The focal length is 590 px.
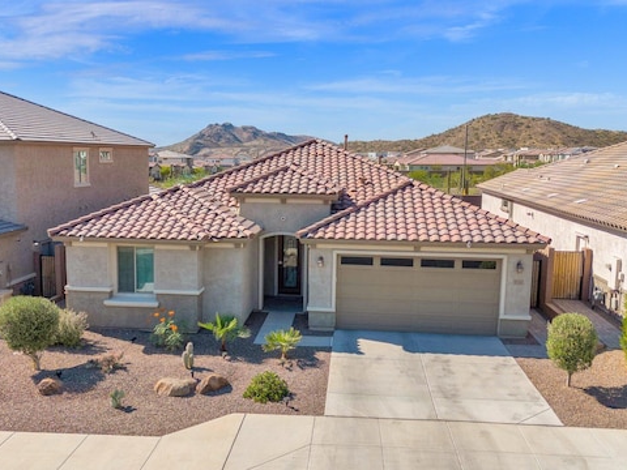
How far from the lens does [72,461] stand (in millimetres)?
9027

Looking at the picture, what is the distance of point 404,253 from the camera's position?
1554cm

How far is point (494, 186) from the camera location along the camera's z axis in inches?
1371

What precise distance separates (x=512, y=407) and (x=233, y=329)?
6.66 metres

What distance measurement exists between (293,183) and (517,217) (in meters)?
15.7

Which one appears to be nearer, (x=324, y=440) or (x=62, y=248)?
(x=324, y=440)

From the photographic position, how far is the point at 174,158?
71.7 metres

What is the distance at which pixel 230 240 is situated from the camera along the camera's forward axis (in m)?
15.5

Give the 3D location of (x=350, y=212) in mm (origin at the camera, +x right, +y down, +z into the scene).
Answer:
(1032, -640, 16446)

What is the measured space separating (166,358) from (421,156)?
5599cm

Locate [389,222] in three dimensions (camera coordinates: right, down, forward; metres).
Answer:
(2.05, -0.34, 15.94)

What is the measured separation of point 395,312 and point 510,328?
2993 mm

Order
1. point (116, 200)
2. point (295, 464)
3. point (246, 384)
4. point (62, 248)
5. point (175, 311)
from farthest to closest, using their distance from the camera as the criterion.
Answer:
1. point (116, 200)
2. point (62, 248)
3. point (175, 311)
4. point (246, 384)
5. point (295, 464)

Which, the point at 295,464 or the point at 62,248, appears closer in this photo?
the point at 295,464

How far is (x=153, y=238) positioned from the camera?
15.1 metres

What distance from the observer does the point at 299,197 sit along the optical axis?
17.2 m

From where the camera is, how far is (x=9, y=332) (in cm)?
1218

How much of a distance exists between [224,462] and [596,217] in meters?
14.5

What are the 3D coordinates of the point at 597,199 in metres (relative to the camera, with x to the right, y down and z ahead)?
(9.93, -1.26, 21.02)

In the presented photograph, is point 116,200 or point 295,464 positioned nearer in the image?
point 295,464

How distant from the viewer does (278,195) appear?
674 inches

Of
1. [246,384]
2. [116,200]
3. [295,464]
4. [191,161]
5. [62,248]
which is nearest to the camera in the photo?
[295,464]

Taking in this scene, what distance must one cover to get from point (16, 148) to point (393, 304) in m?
13.0
